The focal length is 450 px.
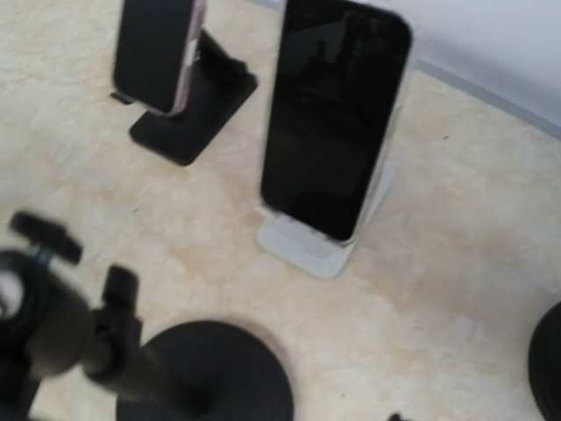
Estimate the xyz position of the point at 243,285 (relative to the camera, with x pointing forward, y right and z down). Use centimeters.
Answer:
(31.0, -2.3, 5.2)

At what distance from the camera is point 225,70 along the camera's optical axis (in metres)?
0.398

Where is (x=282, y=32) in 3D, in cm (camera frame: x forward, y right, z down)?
(22.7, 0.4, -9.5)

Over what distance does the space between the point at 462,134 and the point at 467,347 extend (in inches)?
7.19

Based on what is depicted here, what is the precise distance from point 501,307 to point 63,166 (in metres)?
0.375

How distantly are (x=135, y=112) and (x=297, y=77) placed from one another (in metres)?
0.222

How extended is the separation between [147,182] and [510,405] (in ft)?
1.035

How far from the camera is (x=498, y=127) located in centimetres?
36.6

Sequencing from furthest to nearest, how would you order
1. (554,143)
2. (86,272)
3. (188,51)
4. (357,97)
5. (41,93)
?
(41,93)
(554,143)
(86,272)
(188,51)
(357,97)

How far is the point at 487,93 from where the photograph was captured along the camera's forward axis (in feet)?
1.339

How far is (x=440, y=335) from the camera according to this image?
0.281 metres

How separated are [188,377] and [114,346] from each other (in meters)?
0.133

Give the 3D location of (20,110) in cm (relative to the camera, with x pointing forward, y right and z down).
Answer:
(42.4, -26.7, -10.5)

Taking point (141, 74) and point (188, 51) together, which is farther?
point (141, 74)

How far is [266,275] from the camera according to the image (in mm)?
313

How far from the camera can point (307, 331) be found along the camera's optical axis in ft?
0.952

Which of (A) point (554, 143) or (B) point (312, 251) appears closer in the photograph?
(B) point (312, 251)

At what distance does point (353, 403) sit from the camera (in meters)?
0.264

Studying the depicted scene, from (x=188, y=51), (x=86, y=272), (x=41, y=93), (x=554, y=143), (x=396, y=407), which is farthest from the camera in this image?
(x=41, y=93)

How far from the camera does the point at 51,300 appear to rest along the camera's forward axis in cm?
9.2

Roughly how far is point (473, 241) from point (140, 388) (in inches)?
10.02

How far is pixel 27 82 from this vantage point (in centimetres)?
44.6

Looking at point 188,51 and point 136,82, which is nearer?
point 188,51
